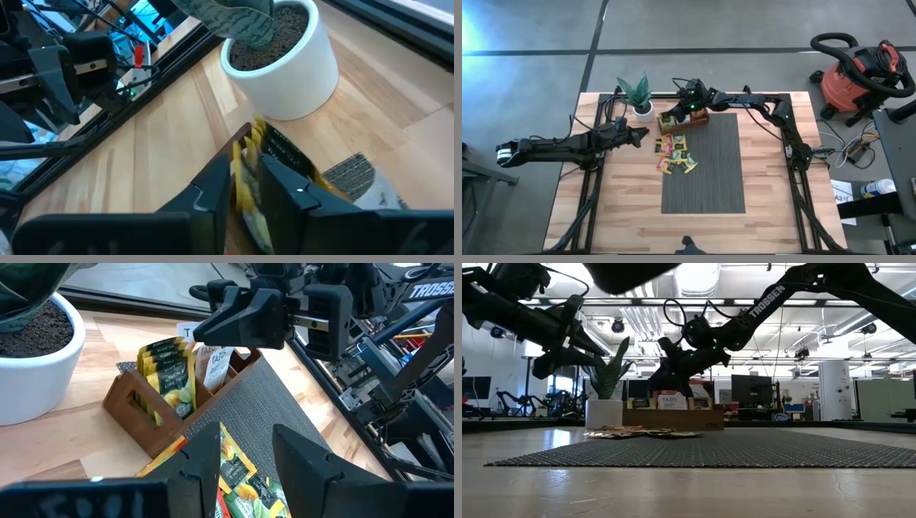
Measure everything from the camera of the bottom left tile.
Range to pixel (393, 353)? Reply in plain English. Looks like 974 millimetres.
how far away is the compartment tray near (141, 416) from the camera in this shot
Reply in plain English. About 213 millimetres.
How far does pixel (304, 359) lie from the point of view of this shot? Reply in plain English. Roughly 706 millimetres.
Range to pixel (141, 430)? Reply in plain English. Pixel (141, 430) sits about 222 millimetres away.
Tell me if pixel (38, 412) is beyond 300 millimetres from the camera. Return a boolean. False
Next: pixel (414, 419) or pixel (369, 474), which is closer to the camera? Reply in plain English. Pixel (369, 474) is closer to the camera.
